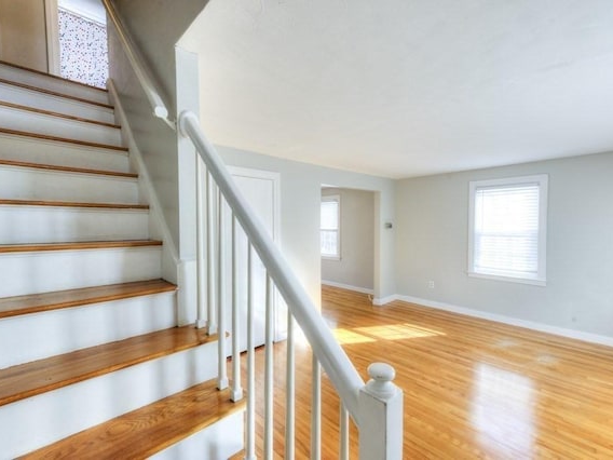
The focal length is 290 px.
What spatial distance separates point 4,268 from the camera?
3.82 ft

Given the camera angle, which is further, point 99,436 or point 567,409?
point 567,409

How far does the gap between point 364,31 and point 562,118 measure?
6.64 ft

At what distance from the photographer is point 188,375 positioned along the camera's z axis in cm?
117

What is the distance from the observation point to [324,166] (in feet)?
13.6

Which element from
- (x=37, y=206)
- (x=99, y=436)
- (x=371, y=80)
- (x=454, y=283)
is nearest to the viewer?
(x=99, y=436)

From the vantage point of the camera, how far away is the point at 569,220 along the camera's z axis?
3.48 m

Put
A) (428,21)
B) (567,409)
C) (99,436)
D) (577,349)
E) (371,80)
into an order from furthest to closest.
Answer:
(577,349)
(567,409)
(371,80)
(428,21)
(99,436)

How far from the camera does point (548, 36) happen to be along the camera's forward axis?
119 centimetres

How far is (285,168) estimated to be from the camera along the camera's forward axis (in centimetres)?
370

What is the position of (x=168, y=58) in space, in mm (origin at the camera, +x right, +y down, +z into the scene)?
(-650, -815, 1418)

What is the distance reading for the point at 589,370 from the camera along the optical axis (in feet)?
8.91

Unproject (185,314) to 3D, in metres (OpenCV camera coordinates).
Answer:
(-0.54, 0.38, 1.34)

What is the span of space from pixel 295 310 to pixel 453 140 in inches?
111

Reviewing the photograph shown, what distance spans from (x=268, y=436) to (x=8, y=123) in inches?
85.3

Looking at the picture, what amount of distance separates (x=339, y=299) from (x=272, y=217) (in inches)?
105

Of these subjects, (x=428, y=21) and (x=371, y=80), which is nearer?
(x=428, y=21)

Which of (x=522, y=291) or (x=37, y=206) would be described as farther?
(x=522, y=291)

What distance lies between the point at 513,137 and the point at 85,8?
5.40 m

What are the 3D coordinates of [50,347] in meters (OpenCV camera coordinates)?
(-0.90, 0.42, 1.08)

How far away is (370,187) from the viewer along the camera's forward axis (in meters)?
4.89

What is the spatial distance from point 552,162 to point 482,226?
1.17m

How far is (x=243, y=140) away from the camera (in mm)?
3002
